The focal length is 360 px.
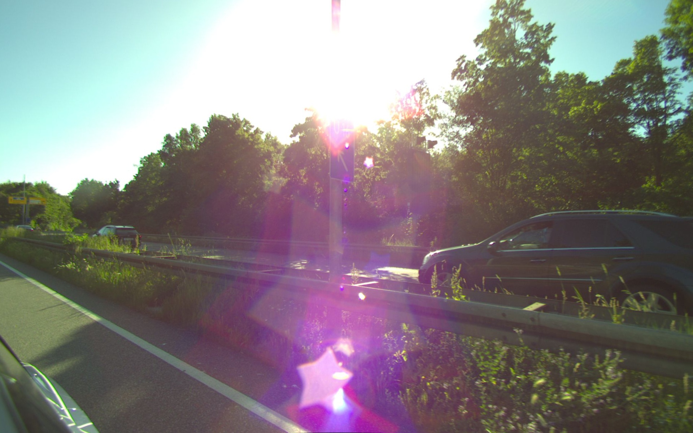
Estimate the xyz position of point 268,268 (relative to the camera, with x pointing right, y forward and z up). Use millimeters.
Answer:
(-2755, 13677, -1959)

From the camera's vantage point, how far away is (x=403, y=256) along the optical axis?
625 inches

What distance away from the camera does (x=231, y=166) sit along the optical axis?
3427cm

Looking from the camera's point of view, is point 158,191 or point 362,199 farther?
point 158,191

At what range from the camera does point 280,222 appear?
84.0ft

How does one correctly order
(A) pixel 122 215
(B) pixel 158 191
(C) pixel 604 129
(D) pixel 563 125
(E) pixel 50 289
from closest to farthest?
1. (E) pixel 50 289
2. (D) pixel 563 125
3. (C) pixel 604 129
4. (B) pixel 158 191
5. (A) pixel 122 215

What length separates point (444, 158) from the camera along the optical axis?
1710cm

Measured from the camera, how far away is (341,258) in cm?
1806

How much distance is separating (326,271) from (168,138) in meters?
78.8

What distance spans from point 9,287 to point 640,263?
40.9 feet

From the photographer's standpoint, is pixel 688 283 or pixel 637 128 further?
pixel 637 128

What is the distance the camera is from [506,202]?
16819 mm

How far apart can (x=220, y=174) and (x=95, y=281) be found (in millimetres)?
29945

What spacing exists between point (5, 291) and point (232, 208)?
95.7 feet

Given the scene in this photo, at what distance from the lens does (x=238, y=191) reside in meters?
34.2

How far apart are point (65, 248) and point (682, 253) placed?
52.8 ft

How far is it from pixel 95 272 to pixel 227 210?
92.6 ft

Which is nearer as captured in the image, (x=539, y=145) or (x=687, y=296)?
(x=687, y=296)

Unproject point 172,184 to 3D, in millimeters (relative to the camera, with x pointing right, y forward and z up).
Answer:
(-28599, 61000, 5036)

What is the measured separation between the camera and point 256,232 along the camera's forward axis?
31234 mm

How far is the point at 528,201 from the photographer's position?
1551 cm

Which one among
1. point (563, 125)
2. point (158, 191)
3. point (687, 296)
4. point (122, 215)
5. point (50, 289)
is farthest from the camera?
point (122, 215)

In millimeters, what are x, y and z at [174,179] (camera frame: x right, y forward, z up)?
(-26960, 58273, 5570)
